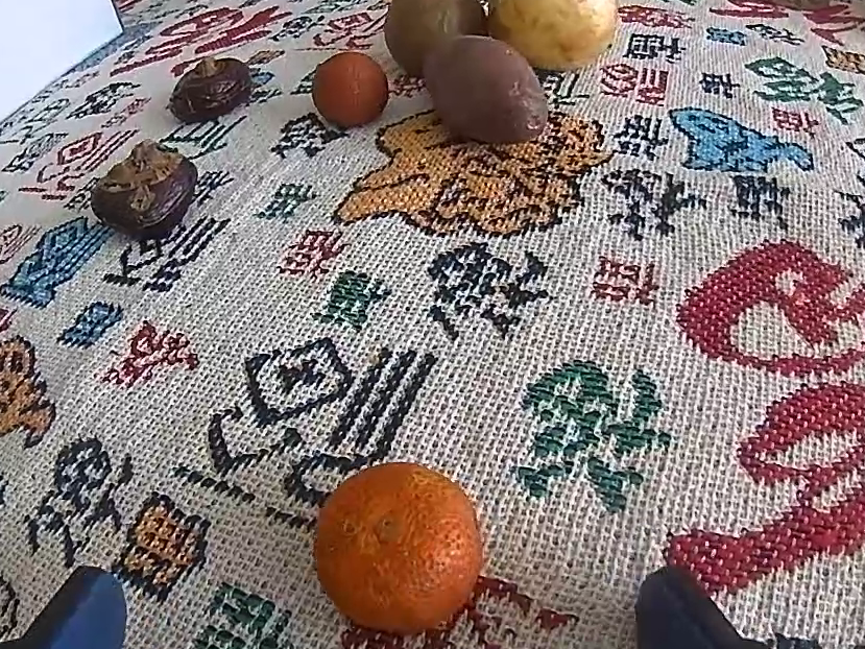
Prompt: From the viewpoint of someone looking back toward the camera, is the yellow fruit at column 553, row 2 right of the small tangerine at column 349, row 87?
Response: No

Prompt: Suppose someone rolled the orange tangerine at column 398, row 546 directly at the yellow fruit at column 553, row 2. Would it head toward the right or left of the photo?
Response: Right

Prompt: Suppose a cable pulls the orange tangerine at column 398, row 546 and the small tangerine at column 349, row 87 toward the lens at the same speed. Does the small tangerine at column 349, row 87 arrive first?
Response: No

